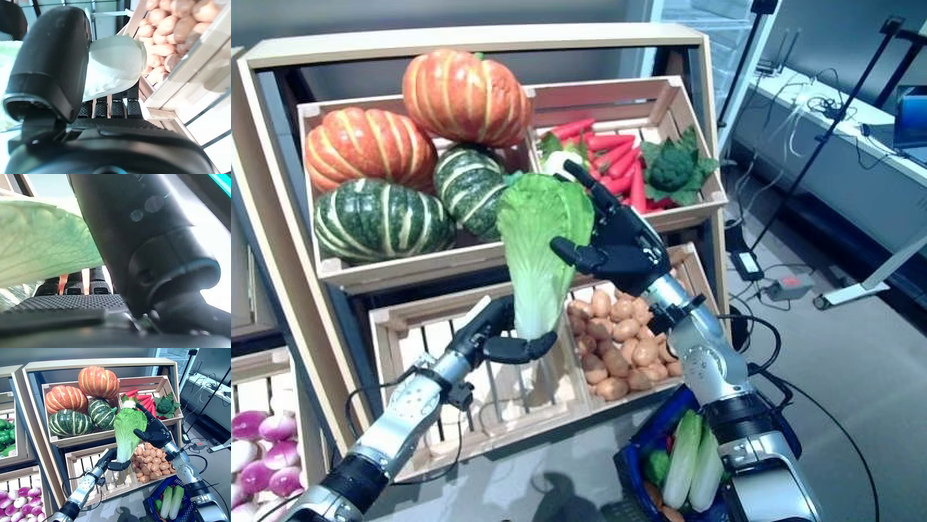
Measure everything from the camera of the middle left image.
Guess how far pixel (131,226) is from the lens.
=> 6.2 cm.
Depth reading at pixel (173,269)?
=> 5.7 cm.
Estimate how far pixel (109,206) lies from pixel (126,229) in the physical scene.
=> 1.1 cm.
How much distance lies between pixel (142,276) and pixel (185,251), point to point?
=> 1.5 cm.
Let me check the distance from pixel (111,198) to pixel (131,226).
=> 1.4 cm.
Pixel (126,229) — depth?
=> 6.3 cm.
